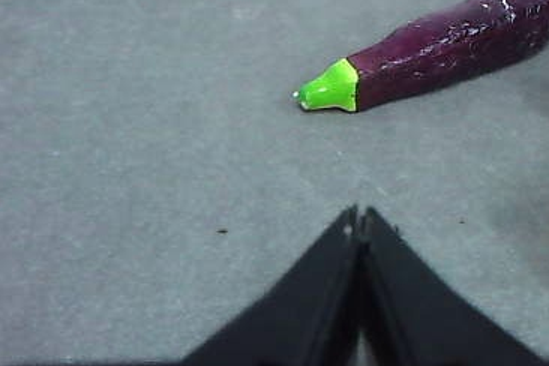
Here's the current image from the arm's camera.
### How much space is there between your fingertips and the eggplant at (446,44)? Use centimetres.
about 23.4 centimetres

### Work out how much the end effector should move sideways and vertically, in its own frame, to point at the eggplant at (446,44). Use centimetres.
right: 4.6 centimetres and down: 2.9 centimetres

